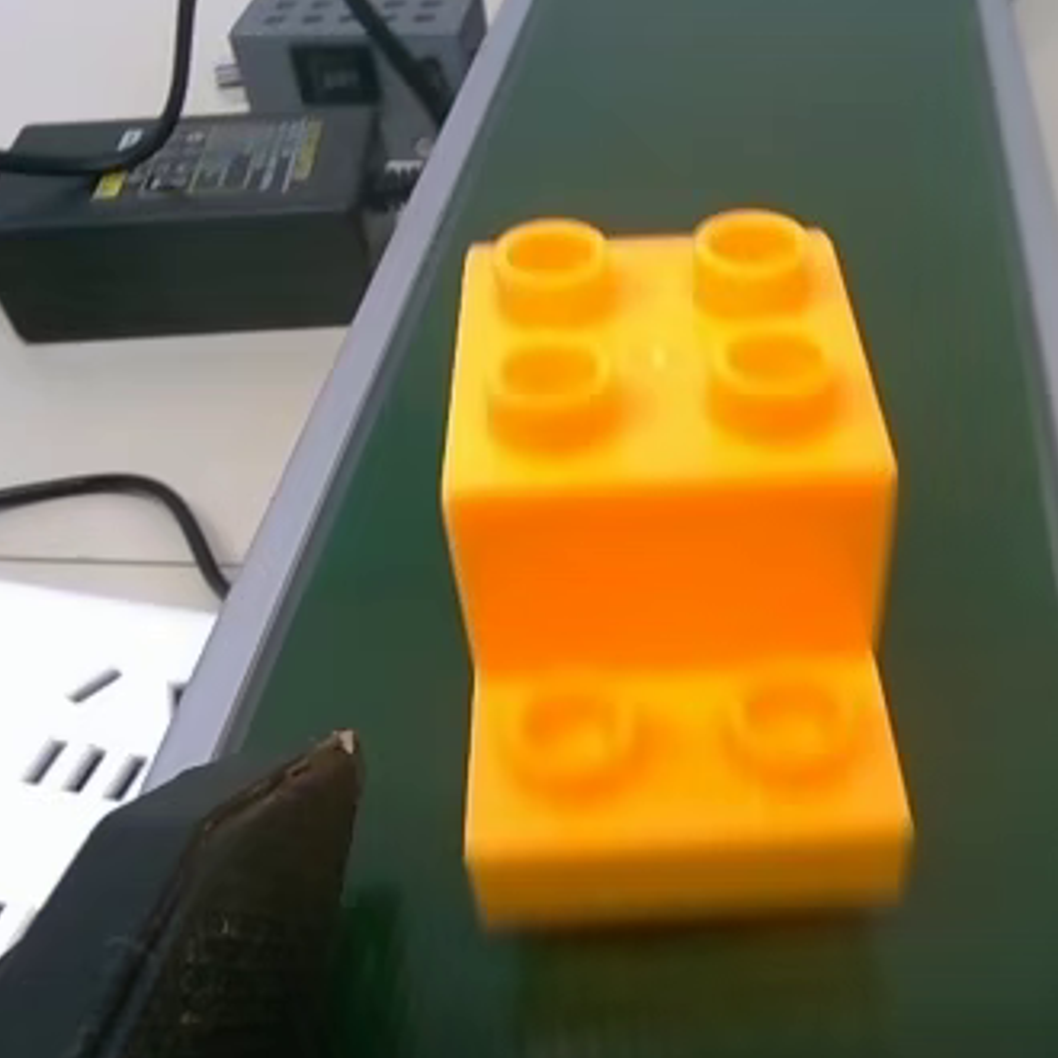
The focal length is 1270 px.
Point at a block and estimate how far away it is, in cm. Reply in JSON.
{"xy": [668, 540], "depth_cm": 9.2}
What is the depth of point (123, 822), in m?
0.08
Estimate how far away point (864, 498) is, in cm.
9.0
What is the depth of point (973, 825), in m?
0.11
